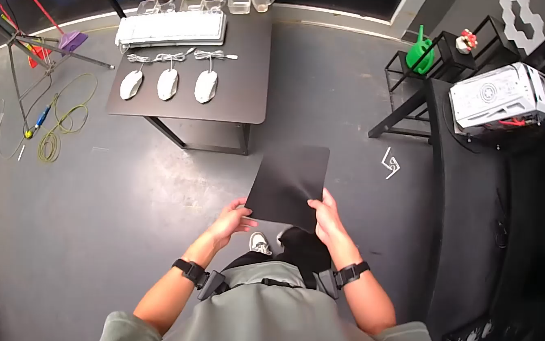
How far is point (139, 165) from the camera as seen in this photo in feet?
4.560

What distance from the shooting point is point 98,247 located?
1.321m

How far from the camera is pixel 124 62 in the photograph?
0.764 metres

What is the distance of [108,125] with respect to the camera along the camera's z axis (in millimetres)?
1431

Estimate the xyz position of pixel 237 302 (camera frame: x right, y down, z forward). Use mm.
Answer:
(-50, 223, 374)

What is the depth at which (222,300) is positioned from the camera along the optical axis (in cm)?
40.4

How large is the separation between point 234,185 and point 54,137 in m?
1.540

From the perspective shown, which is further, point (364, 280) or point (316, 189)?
point (316, 189)

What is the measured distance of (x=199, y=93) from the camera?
0.763 meters

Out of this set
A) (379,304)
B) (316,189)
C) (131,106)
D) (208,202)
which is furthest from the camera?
(208,202)

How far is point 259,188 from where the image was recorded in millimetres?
614

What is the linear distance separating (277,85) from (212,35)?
2.972 ft

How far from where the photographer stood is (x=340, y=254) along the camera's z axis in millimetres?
488

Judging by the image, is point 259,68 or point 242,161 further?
point 242,161

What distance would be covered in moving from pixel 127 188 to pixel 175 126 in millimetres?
516

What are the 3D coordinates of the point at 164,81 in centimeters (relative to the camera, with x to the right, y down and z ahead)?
(-36.9, -30.8, 76.4)

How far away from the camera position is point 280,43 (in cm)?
165.4

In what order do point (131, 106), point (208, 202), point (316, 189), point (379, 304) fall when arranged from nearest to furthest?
point (379, 304)
point (316, 189)
point (131, 106)
point (208, 202)

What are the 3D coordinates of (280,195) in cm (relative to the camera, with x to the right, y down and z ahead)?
(1.9, 6.1, 60.2)

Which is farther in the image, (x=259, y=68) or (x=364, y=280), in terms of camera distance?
(x=259, y=68)

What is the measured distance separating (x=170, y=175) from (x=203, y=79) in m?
0.854

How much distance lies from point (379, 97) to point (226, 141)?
3.618 ft

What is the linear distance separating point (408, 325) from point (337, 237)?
0.795 feet
